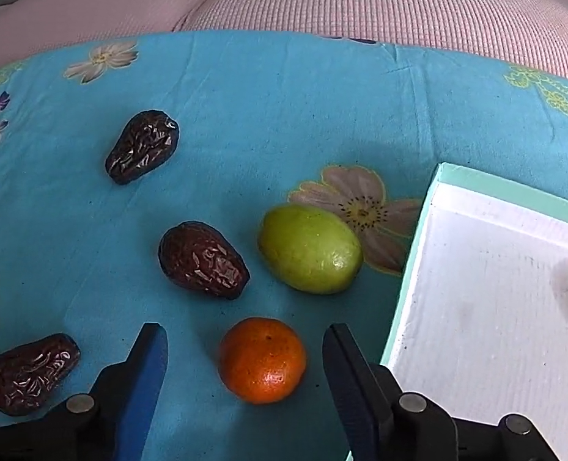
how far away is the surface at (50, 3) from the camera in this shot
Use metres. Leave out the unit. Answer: 0.541
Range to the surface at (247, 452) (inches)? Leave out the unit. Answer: 5.3
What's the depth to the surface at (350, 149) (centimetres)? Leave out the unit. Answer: 23.3
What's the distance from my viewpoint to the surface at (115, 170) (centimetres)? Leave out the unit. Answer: 21.9
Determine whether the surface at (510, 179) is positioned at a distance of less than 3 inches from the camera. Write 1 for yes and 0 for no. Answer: 0
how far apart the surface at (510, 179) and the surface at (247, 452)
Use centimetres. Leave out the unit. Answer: 21.8
